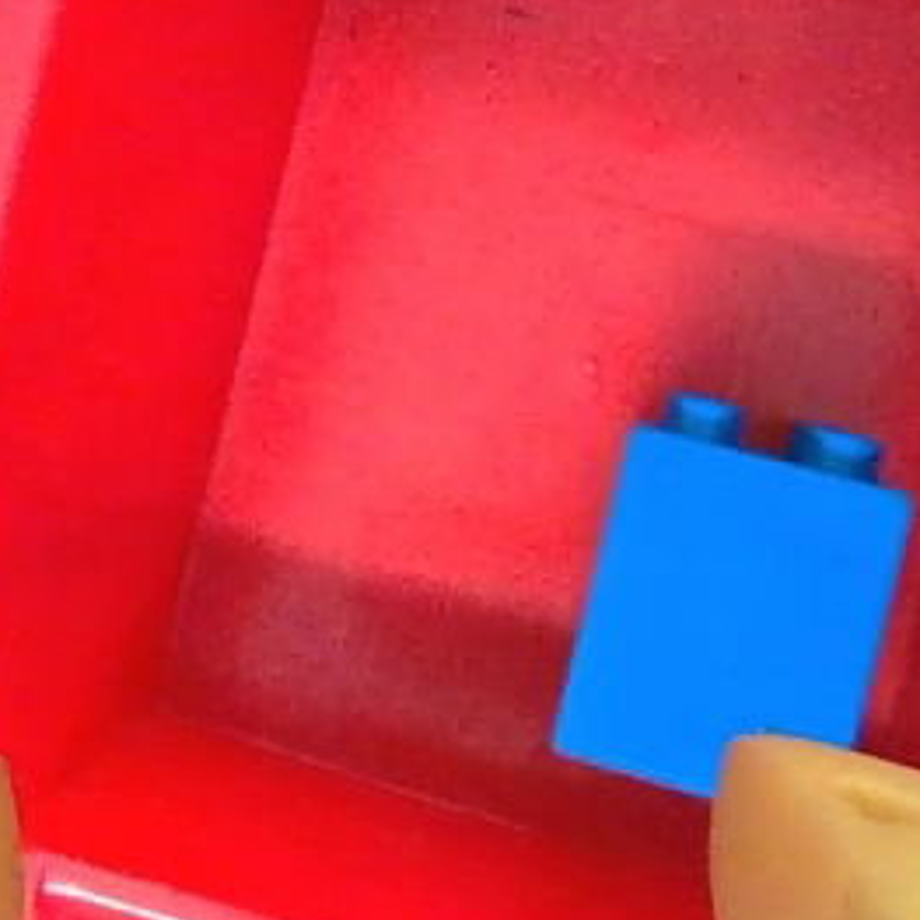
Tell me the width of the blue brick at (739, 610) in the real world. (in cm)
Approximately 3.2 centimeters.
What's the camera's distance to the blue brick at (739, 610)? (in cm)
Approximately 15.1 centimeters.
